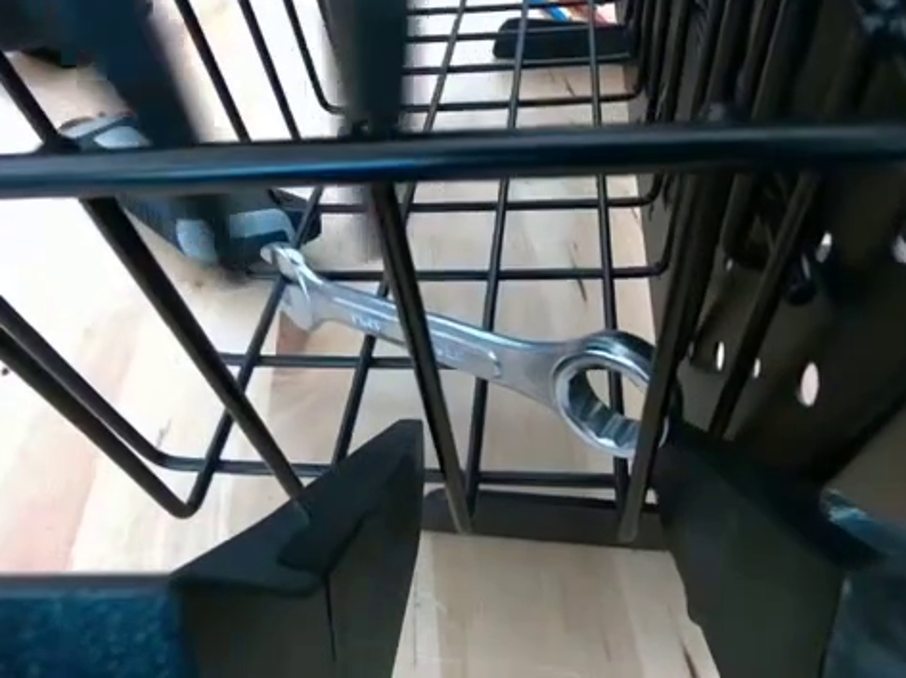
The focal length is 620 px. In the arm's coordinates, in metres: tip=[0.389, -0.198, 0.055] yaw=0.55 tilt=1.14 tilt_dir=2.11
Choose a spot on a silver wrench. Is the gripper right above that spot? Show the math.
Silver wrench: pixel (472, 353)
Going straight down, the gripper lands at: (515, 581)
Gap right in the picture ≈ -0.011 m
Gap up in the picture ≈ 0.018 m
Picture right, in the arm's axes = (cos(yaw), sin(yaw)) = (cos(0.55), sin(0.55)) = (0.853, 0.523)
Picture up, in the arm's axes = (-sin(yaw), cos(yaw)) = (-0.523, 0.853)
Move = gap right * picture right + gap up * picture up = -0.011 * (0.853, 0.523) + 0.018 * (-0.523, 0.853) = (-0.019, 0.010) m
New position = tip + move = (0.389, -0.198) + (-0.019, 0.010) = (0.370, -0.188) m
Distance to move = sqrt((-0.019)^2 + 0.010^2) = 0.021 m
Lined up (within 0.02 m)? 0.021 >= 0.02, so no
